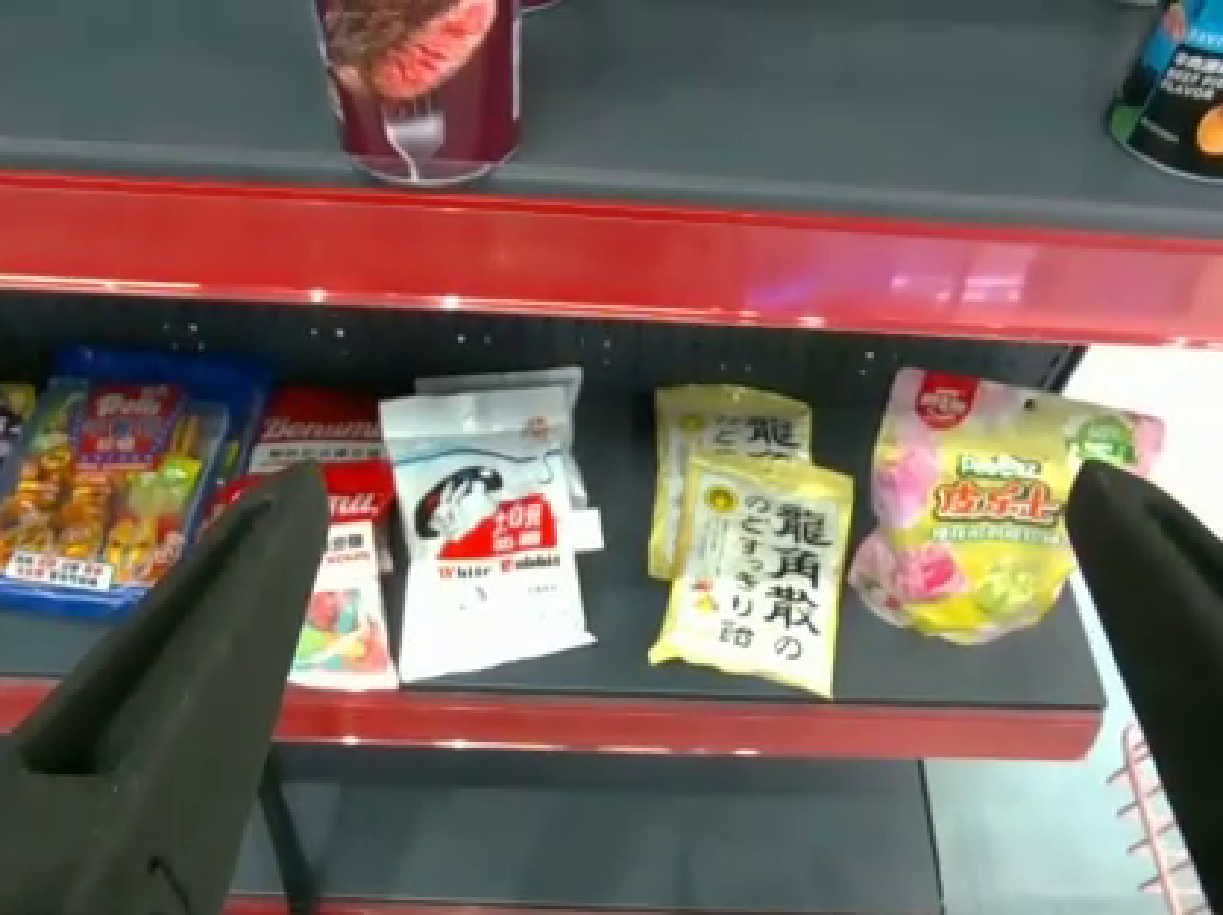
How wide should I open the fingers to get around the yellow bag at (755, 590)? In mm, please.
123

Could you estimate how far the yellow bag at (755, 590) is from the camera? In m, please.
0.709

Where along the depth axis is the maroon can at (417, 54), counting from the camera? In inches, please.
11.3

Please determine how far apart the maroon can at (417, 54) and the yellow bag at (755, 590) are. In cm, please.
48.8

